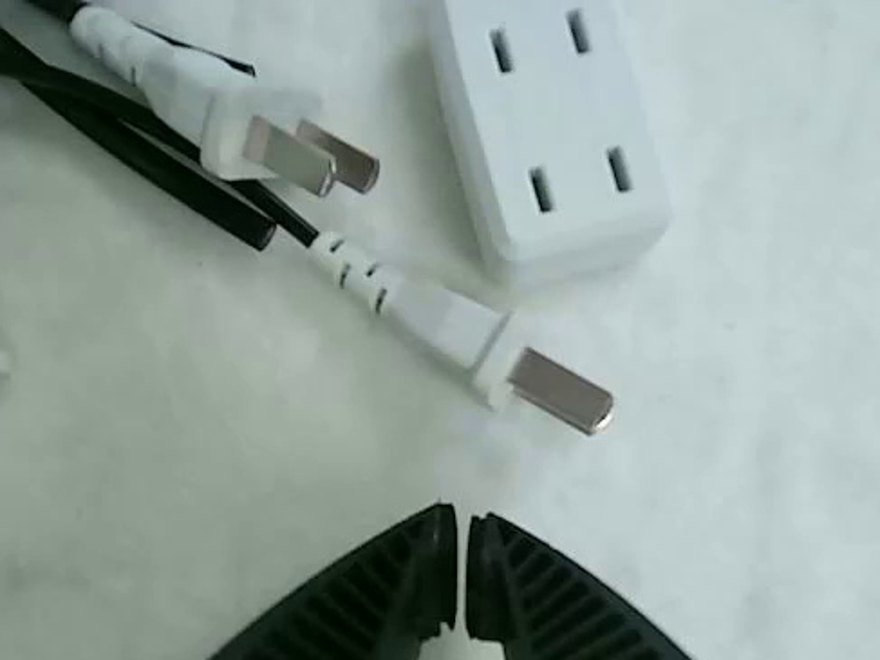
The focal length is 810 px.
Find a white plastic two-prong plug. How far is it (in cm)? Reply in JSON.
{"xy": [252, 131], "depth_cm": 13.0}
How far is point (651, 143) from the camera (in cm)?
12.6
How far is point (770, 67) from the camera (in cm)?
14.7
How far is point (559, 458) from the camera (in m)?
0.139
